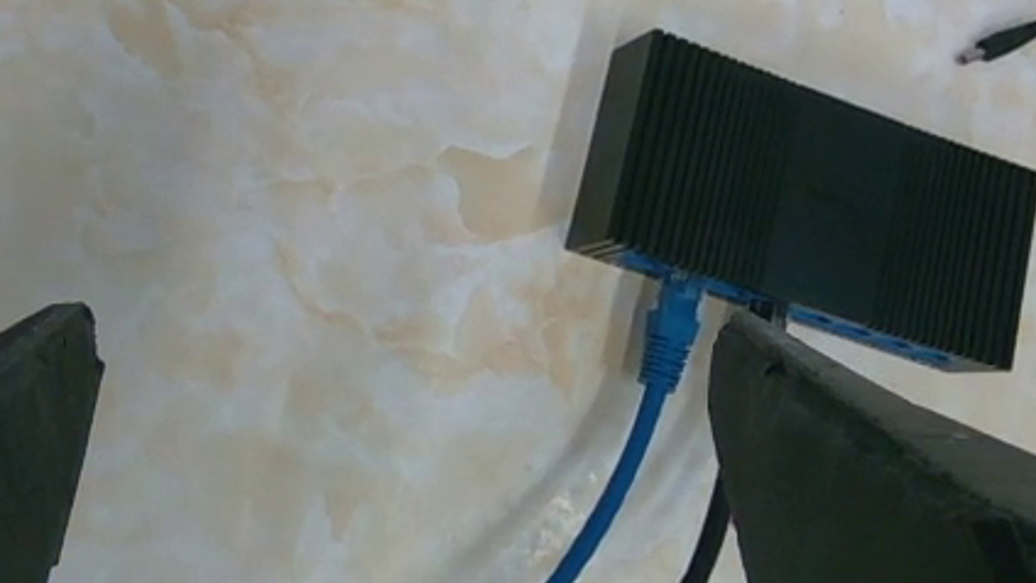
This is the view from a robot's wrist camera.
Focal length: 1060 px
The true width of the black ribbed switch box at (767, 189) is 6.4 centimetres.
As far as I can tell, the black ribbed switch box at (767, 189) is 30.8 centimetres from the camera.
The real-world length of the black ribbed switch box at (767, 189) comes to approximately 14.2 centimetres.
